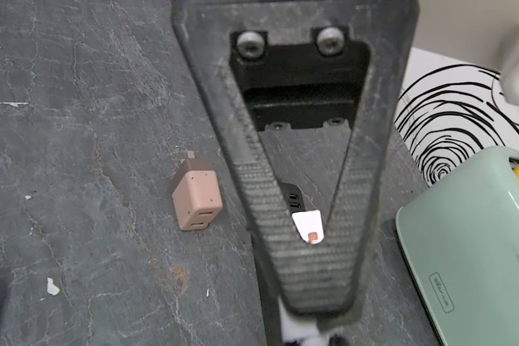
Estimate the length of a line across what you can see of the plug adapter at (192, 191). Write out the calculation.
True size ≈ 4.4 cm
Endpoints: (171, 196), (219, 185)
Size in the image = √((219 - 171)² + (196 - 185)²) = 49 px
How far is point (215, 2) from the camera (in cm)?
9.5
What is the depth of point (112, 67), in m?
0.37
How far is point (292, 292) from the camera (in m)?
0.08
